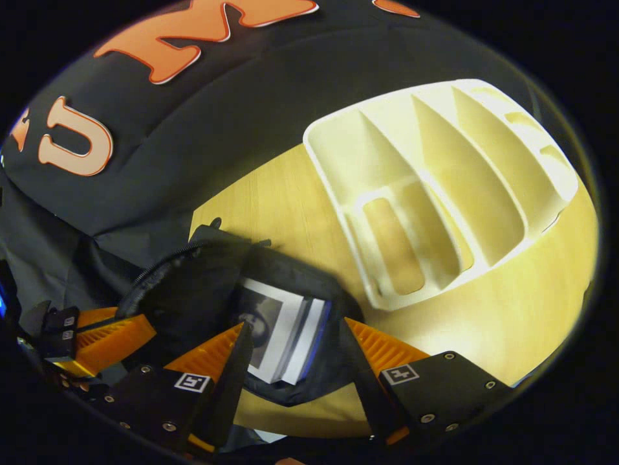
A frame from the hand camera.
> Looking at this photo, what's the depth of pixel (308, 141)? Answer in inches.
About 8.7 in
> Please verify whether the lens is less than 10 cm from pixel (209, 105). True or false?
False
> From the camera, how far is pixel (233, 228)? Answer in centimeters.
About 50.0 cm
